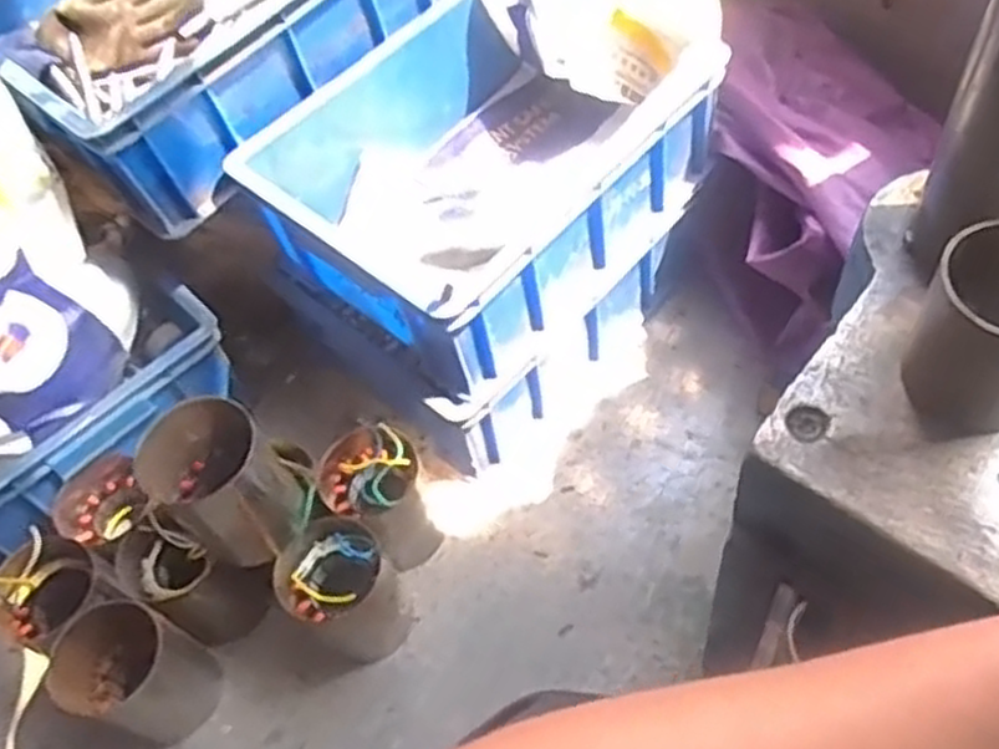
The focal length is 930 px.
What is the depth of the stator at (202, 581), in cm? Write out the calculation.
Opposite edges: (118, 544), (261, 621)
Actual size: about 14.8 cm
Apparent size = sqrt((261 - 118)^2 + (621 - 544)^2) = 162 px
Depth = focal length * actual size / apparent size = 930 * 14.8 / 162 = 85.0 cm
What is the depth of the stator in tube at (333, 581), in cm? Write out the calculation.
Opposite edges: (294, 539), (400, 646)
Actual size: about 13.7 cm
Apparent size = sqrt((400 - 294)^2 + (646 - 539)^2) = 151 px
Depth = focal length * actual size / apparent size = 930 * 13.7 / 151 = 84.4 cm
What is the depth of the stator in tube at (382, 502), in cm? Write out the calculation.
Opposite edges: (329, 447), (441, 544)
Actual size: about 14.3 cm
Apparent size = sqrt((441 - 329)^2 + (544 - 447)^2) = 148 px
Depth = focal length * actual size / apparent size = 930 * 14.3 / 148 = 89.9 cm
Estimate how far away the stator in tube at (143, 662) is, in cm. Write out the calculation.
Opposite edges: (54, 642), (221, 698)
Actual size: about 15.4 cm
Apparent size = sqrt((221 - 54)^2 + (698 - 642)^2) = 176 px
Depth = focal length * actual size / apparent size = 930 * 15.4 / 176 = 81.4 cm
